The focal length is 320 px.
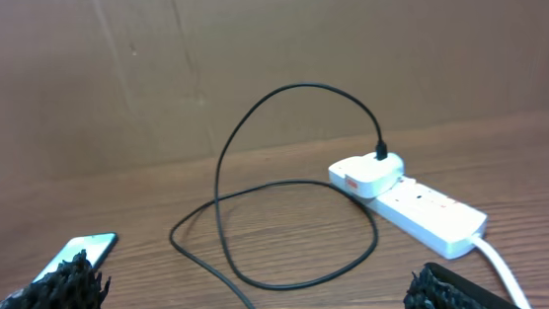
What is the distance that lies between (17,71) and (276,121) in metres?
0.513

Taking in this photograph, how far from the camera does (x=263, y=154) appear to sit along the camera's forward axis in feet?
2.023

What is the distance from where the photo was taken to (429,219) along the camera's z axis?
336 mm

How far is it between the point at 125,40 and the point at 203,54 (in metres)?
0.144

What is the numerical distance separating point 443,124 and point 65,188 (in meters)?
0.751

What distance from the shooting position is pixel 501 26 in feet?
1.768

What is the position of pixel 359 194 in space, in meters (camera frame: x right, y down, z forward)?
(0.103, 0.049, 0.392)

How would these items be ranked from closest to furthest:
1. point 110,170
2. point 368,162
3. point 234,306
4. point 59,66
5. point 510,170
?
point 234,306 < point 368,162 < point 510,170 < point 59,66 < point 110,170

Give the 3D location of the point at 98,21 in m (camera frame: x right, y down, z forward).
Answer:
(-0.314, -0.237, 0.560)

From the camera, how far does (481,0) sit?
52.5 cm

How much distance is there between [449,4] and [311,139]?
12.50 inches

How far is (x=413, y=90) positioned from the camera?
0.587 metres

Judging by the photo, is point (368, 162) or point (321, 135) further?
point (321, 135)

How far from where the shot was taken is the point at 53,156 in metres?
0.672

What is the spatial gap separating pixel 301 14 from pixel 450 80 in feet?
0.944

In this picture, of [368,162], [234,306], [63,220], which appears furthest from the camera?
[63,220]

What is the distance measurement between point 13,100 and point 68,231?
338 millimetres

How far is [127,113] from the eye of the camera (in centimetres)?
62.6

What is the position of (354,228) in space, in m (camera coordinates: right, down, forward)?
(0.095, 0.087, 0.380)

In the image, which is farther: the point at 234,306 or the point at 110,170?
the point at 110,170

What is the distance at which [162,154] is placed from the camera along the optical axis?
2.163 ft

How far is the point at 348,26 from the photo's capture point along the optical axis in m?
0.549

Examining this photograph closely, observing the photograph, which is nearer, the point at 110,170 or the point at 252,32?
the point at 252,32
